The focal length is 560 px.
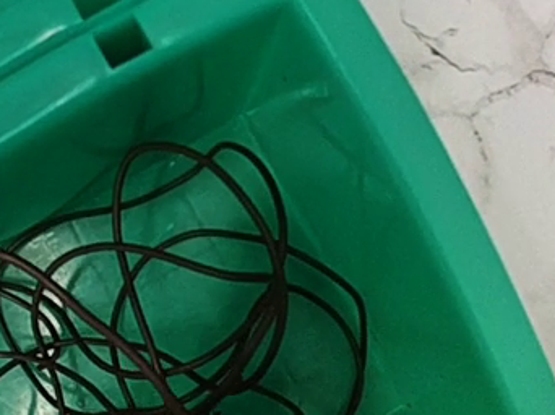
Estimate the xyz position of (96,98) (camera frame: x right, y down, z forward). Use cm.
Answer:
(-2.6, -1.6, 7.6)

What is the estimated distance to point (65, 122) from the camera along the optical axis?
0.252ft

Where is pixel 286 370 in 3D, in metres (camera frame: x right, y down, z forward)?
(0.003, 0.045, 0.151)

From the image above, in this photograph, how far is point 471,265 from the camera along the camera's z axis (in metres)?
0.082

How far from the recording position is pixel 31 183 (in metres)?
0.098

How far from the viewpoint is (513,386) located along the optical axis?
0.271 feet

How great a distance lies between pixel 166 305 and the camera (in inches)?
5.86

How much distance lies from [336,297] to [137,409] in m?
0.061

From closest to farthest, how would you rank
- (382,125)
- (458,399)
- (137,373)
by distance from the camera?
(382,125) → (458,399) → (137,373)

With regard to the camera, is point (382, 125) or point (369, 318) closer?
point (382, 125)

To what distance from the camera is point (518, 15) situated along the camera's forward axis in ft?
0.577

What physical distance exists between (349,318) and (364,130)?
3.10 inches

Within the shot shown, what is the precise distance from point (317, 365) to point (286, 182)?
5.2 centimetres

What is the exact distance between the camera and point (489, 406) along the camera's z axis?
9.0cm

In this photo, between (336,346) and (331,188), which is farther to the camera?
(336,346)

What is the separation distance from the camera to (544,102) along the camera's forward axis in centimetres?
17.5

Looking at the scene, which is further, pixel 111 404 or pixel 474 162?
pixel 474 162

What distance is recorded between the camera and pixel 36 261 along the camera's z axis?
0.141 m

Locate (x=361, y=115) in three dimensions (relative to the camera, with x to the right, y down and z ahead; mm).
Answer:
(12, -13, 81)

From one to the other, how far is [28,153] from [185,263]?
0.227ft

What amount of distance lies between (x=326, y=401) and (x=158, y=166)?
8.0cm

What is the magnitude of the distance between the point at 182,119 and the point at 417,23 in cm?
9.3

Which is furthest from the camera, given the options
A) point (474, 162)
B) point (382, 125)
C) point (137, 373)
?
point (474, 162)
